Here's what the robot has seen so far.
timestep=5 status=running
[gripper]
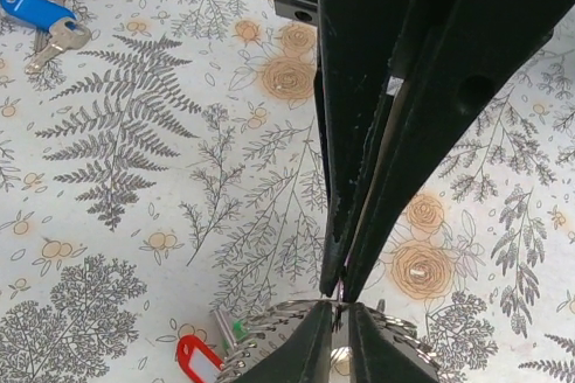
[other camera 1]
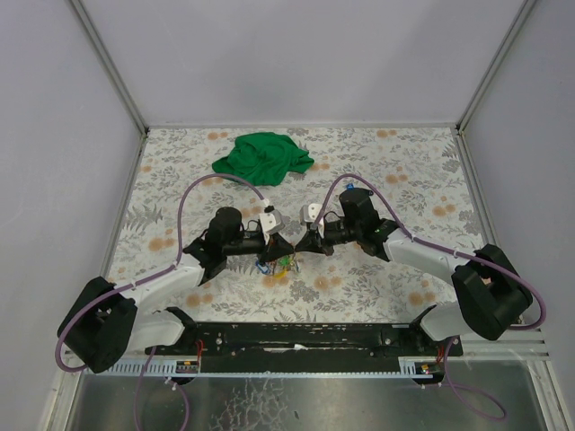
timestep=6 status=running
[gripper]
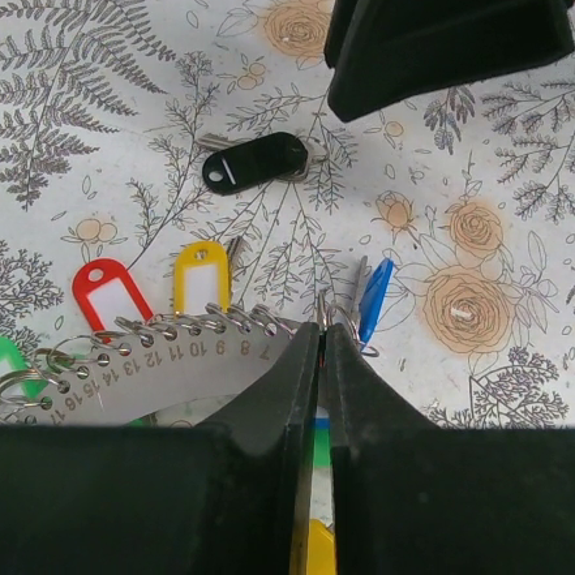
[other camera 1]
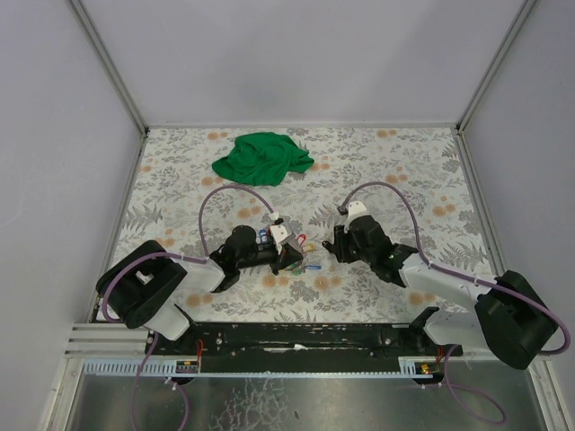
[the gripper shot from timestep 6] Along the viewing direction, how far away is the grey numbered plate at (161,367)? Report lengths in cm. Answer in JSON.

{"answer_cm": 15.8}

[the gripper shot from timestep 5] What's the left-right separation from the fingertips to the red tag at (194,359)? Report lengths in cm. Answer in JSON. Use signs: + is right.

{"right_cm": -8.1}

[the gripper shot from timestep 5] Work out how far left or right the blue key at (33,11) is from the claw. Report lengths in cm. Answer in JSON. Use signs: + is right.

{"right_cm": -21.7}

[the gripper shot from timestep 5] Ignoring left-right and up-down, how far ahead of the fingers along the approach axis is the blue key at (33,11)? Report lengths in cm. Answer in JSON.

{"answer_cm": 25.2}

